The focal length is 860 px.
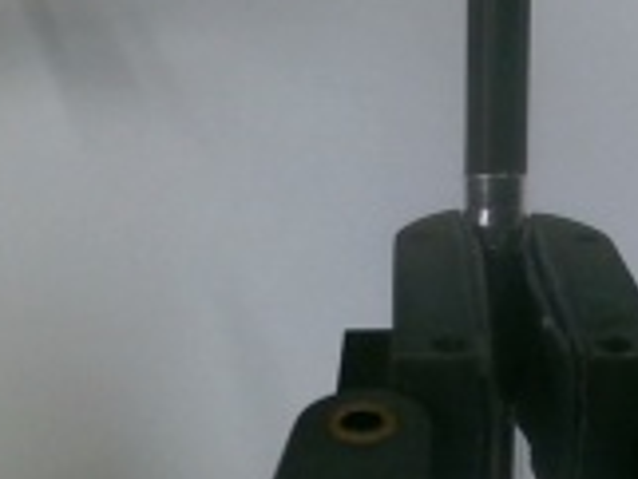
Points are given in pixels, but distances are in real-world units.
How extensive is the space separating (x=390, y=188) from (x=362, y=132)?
35 millimetres

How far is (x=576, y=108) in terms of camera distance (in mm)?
327

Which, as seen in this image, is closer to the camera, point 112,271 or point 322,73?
point 112,271

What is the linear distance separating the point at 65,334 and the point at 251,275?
6.2 centimetres

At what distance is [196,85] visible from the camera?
1.239ft

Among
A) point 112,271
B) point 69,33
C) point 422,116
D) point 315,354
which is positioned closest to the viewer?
point 315,354

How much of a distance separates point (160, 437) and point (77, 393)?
33 mm

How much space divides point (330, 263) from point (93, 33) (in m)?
0.201

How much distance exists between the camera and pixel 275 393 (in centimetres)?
25.7

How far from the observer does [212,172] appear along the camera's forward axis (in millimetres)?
334

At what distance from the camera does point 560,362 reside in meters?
0.075

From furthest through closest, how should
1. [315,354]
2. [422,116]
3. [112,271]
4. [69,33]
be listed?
[69,33] → [422,116] → [112,271] → [315,354]

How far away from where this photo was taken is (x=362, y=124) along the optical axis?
13.42 inches

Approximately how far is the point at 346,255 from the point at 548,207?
7.2 centimetres

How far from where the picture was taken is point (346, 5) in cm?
40.5

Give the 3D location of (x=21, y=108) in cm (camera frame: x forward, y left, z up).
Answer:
(38.5, 12.6, 5.6)

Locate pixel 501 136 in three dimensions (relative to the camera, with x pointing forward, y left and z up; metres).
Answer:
(0.087, -0.019, 0.011)

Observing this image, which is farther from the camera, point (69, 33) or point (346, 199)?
point (69, 33)

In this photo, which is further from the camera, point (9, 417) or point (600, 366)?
point (9, 417)

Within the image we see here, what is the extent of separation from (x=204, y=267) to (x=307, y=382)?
64 millimetres

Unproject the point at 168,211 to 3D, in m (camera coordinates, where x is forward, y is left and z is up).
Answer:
(0.322, 0.054, 0.010)

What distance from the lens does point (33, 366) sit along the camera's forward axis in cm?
28.2

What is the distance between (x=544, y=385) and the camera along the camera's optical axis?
81mm
